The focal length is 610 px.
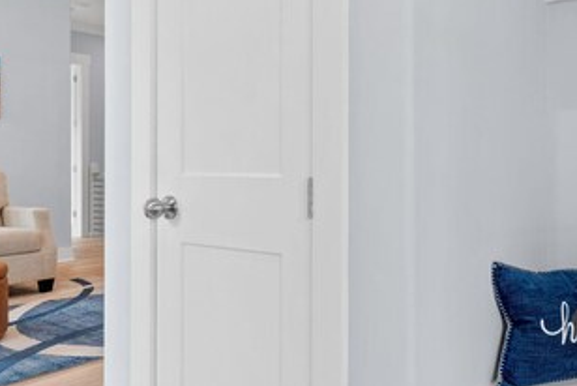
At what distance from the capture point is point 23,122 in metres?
6.24

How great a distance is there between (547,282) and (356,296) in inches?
19.1

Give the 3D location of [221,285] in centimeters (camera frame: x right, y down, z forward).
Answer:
(-15, 22, 155)

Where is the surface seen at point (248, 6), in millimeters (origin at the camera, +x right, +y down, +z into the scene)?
(-87, -439, 1452)

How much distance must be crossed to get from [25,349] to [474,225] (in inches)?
114

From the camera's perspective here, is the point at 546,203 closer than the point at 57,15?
Yes

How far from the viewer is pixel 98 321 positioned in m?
4.08

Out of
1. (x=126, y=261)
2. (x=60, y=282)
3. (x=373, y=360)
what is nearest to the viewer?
(x=373, y=360)

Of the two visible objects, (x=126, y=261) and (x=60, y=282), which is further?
(x=60, y=282)

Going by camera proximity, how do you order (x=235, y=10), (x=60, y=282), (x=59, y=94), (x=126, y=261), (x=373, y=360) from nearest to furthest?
(x=373, y=360)
(x=235, y=10)
(x=126, y=261)
(x=60, y=282)
(x=59, y=94)

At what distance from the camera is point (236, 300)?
4.97 feet

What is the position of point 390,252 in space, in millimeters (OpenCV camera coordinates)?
(205, 116, 1193)

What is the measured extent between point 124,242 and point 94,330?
7.37 feet

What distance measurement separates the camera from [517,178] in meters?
1.50

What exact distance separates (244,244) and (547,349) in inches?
29.6

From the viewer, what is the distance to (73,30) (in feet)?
26.6

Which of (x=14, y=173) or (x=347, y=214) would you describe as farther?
(x=14, y=173)

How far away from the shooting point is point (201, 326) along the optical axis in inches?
63.3

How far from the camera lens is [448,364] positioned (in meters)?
1.26

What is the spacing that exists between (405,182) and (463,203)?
0.22 meters

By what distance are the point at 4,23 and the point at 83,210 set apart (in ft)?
10.1

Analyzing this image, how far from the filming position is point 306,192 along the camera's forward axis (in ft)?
4.39

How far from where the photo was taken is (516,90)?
1.51 m
